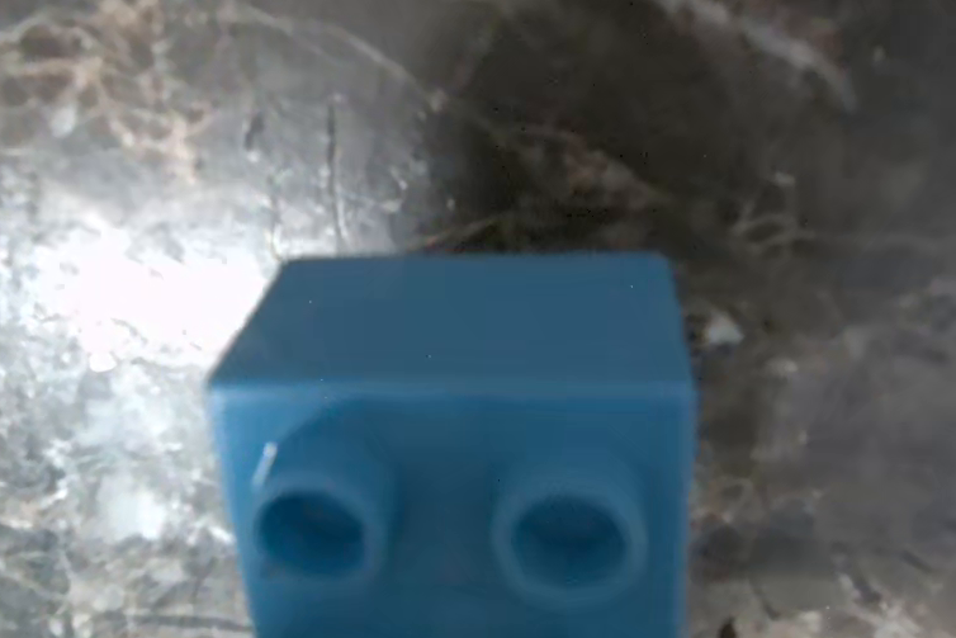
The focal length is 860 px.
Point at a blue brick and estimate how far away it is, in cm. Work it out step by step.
Pixel: (448, 406)
Opposite edges: (232, 521), (685, 521)
Span in the image = 685 - 232 = 453 px
Actual span ≈ 2.9 cm
Depth = focal length · actual span / span in the image = 860 · 2.9 / 453 = 5.5 cm
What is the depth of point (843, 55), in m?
0.081
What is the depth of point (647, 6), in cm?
8.1
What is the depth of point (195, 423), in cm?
10.6
